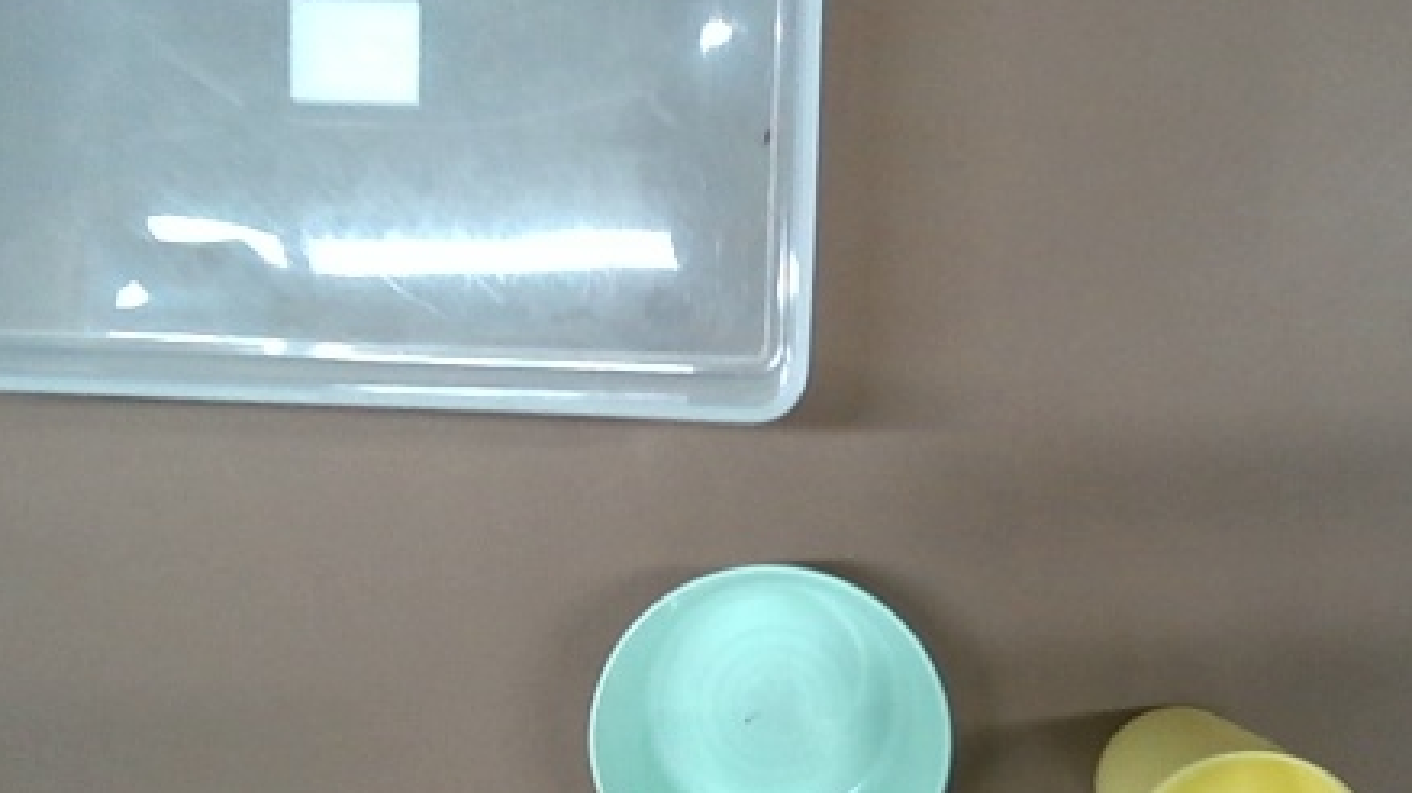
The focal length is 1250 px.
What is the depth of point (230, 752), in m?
0.461
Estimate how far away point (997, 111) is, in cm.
43.3
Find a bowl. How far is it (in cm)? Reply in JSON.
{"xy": [768, 743], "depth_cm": 45.9}
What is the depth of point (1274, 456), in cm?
44.5
